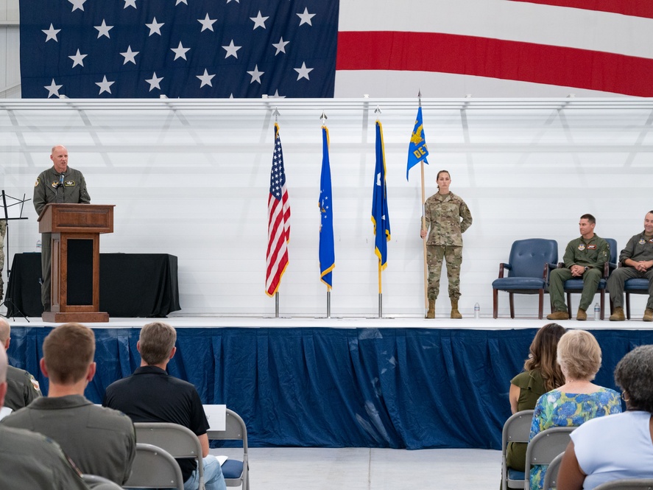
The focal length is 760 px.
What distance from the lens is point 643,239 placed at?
27.3 feet

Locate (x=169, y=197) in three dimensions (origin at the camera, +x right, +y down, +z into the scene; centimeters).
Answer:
(-203, -62, 983)

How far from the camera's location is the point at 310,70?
955 cm

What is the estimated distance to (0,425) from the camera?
1609 mm

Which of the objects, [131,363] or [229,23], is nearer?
[131,363]

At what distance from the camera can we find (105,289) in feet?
28.5

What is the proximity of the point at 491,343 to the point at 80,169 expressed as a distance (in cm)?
604

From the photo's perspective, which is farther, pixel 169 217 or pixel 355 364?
pixel 169 217

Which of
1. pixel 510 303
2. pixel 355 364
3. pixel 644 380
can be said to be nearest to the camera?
pixel 644 380

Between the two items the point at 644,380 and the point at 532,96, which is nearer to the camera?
the point at 644,380

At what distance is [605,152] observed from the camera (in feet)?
31.7

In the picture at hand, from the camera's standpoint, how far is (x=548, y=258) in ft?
29.4

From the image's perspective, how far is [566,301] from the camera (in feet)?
32.4

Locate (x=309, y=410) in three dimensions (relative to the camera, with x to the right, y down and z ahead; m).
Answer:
(-0.14, 1.40, 6.44)

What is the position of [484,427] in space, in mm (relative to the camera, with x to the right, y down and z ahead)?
(1313, 1522, 6350)

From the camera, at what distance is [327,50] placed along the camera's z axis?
31.4 feet

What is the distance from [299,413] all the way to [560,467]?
14.1 ft

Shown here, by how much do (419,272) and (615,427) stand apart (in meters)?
7.36

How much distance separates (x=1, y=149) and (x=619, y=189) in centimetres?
797

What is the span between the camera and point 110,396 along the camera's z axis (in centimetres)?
318

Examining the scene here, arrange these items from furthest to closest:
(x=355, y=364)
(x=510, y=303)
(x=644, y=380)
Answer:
(x=510, y=303)
(x=355, y=364)
(x=644, y=380)

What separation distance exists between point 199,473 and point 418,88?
7587mm

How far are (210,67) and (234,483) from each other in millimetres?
6924
